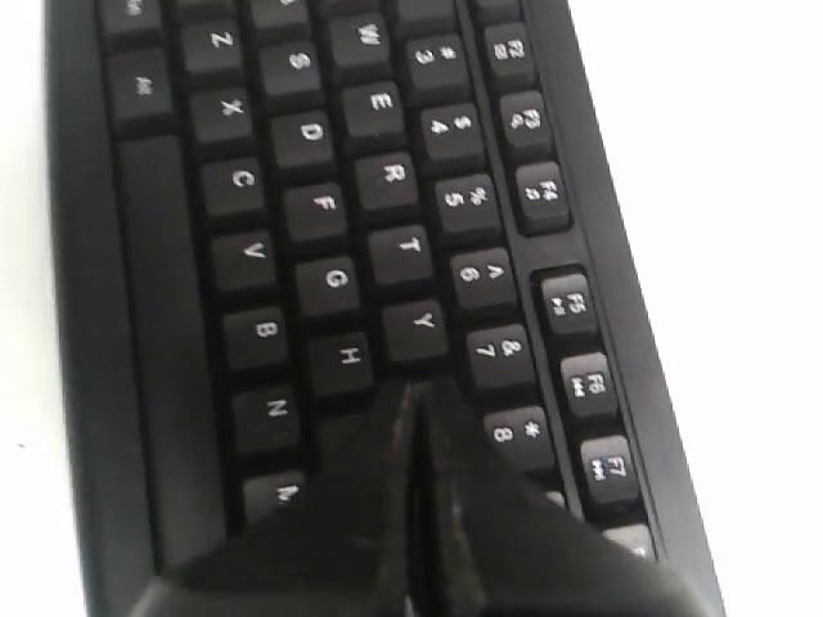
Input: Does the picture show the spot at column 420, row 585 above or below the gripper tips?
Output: Below.
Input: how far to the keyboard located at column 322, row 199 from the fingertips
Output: 7.0 cm.
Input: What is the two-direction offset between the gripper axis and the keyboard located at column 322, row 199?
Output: 2.3 cm to the left, then 3.8 cm up.
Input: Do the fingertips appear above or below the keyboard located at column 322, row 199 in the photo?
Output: Below.
